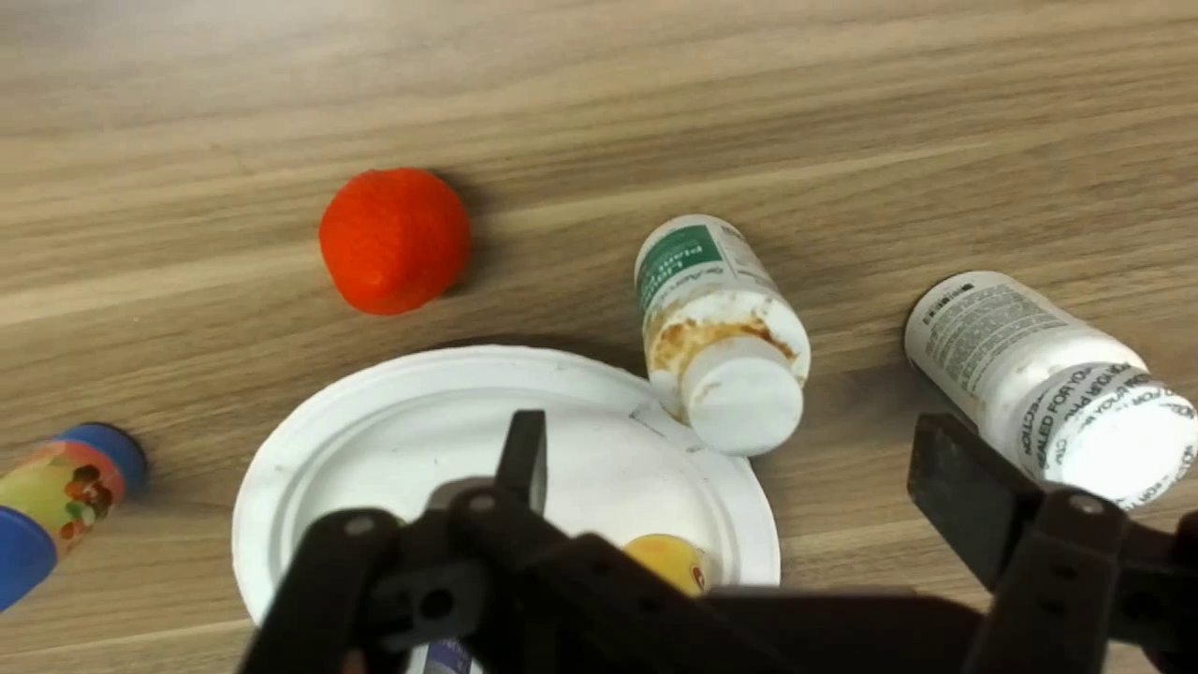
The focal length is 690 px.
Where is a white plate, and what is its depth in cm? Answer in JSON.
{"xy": [449, 422], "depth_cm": 26.5}
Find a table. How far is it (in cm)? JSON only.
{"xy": [562, 121], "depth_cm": 22.4}
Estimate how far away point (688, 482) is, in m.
0.27
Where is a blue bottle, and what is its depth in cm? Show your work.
Location: (74, 490)
Endpoints: (13, 468), (81, 539)
Span in the image = √((81 - 13)² + (539 - 468)²) = 98 px
Real span ≈ 3.3 cm
Depth = focal length · real span / span in the image = 690 · 3.3 / 98 = 23.2 cm
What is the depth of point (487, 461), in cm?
27.5
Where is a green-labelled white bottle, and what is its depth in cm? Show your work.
Location: (726, 327)
Endpoints: (651, 381), (781, 294)
Span in the image = √((781 - 651)² + (381 - 294)²) = 156 px
Real span ≈ 3.8 cm
Depth = focal length · real span / span in the image = 690 · 3.8 / 156 = 16.8 cm
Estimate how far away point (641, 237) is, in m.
0.24
